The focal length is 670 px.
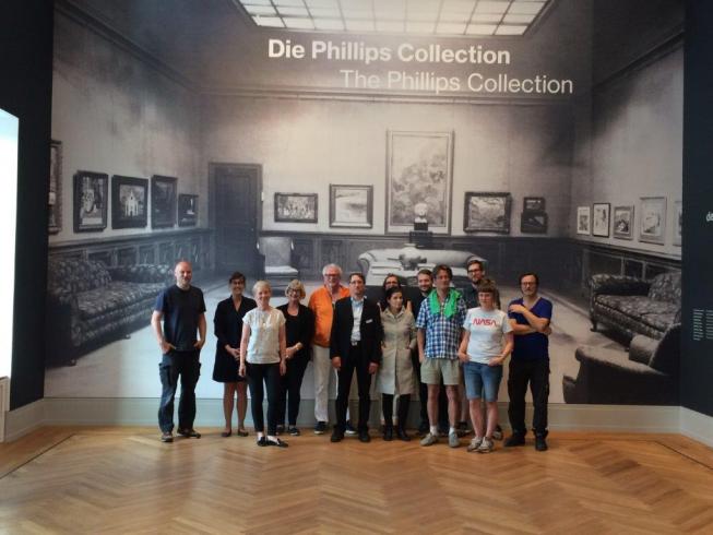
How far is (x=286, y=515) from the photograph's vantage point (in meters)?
4.24

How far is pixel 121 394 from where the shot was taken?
6.95 meters

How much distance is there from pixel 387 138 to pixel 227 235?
2012 millimetres

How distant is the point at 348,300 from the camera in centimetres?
625

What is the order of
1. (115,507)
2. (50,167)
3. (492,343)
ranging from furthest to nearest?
(50,167), (492,343), (115,507)

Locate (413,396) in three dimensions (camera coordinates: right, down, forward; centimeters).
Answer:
(58, 132, 683)

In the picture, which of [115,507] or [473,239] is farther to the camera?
[473,239]

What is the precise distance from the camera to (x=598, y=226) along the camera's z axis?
23.5 ft

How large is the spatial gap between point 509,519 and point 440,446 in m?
1.87

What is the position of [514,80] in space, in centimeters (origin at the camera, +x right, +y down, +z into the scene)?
(171, -203, 725)

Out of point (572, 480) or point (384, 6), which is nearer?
point (572, 480)

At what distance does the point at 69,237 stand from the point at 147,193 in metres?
0.91

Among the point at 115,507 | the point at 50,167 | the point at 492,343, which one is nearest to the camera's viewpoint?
the point at 115,507

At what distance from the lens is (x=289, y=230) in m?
7.28

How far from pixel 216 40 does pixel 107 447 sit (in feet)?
14.1

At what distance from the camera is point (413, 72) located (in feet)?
23.7

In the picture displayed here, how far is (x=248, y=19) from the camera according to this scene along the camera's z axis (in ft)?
23.8

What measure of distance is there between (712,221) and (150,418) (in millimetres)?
5953

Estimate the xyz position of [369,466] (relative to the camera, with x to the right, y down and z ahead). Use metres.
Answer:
(0.11, 1.60, 5.39)

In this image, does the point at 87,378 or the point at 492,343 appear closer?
the point at 492,343

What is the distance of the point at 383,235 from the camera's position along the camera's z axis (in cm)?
734

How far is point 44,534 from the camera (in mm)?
3877

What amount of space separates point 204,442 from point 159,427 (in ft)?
1.99
